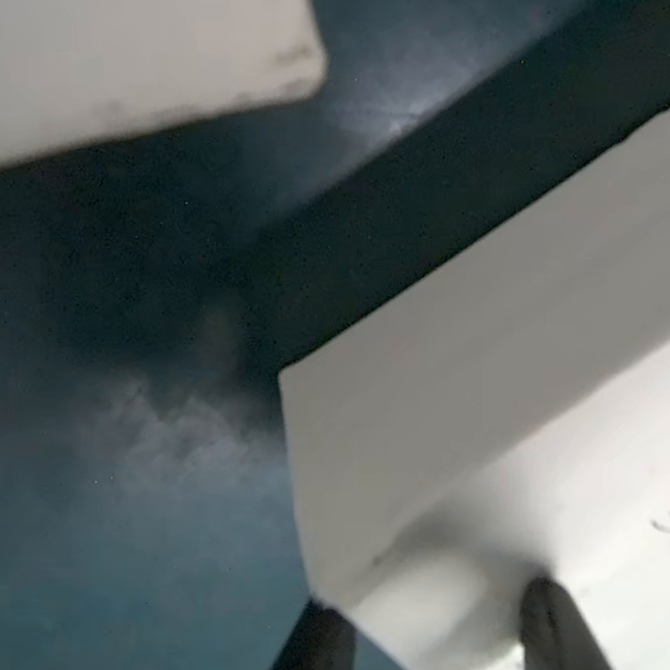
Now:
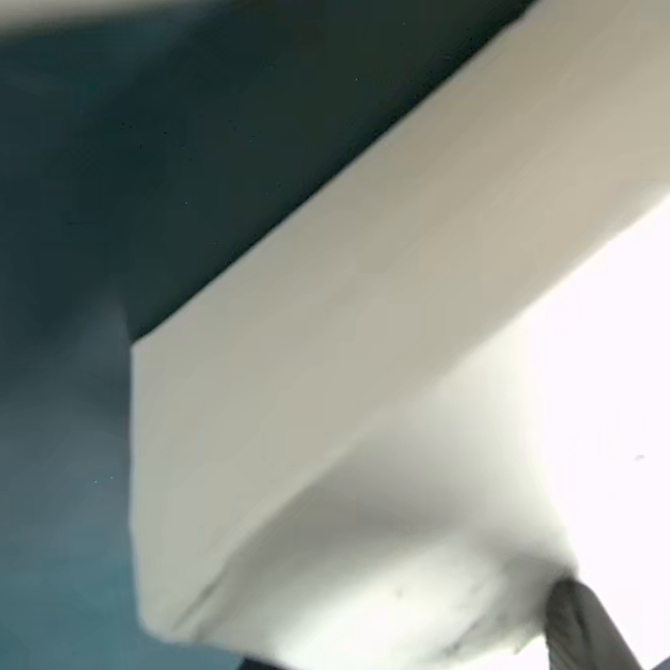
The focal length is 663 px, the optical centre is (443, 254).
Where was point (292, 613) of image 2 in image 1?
moved
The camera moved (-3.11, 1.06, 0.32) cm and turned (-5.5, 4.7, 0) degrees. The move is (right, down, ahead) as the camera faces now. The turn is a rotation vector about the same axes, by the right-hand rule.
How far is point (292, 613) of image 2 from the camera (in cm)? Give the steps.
Same point in image 1: it moved, so can't triangulate
Depth by eye ≈ 6.8 cm
